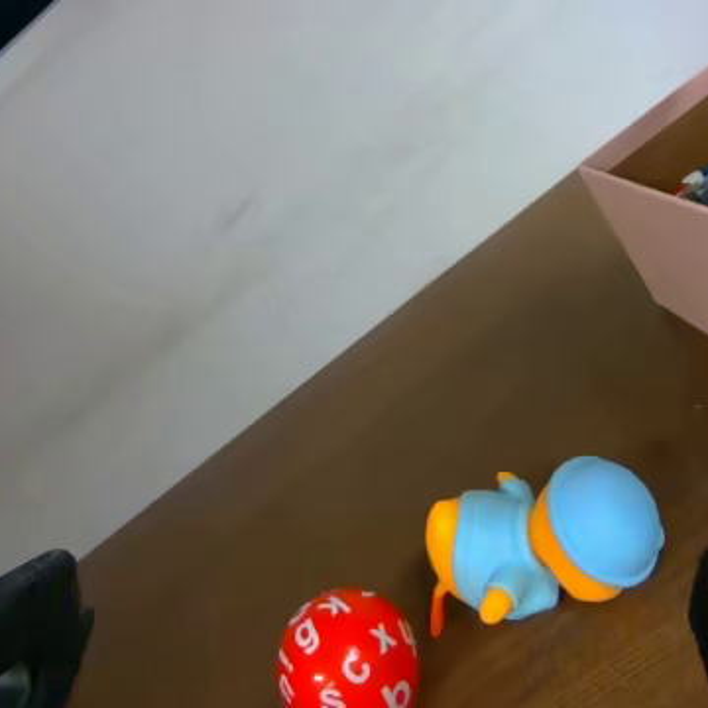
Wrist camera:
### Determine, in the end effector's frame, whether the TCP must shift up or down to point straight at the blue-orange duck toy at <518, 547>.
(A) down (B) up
(A)

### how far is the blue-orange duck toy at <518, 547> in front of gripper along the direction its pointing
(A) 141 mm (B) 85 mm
(A)

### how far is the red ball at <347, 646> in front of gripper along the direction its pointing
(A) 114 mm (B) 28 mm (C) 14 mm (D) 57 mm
(A)

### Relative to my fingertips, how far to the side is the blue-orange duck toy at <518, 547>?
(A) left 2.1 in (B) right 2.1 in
(B)

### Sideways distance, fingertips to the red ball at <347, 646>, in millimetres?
left 19 mm

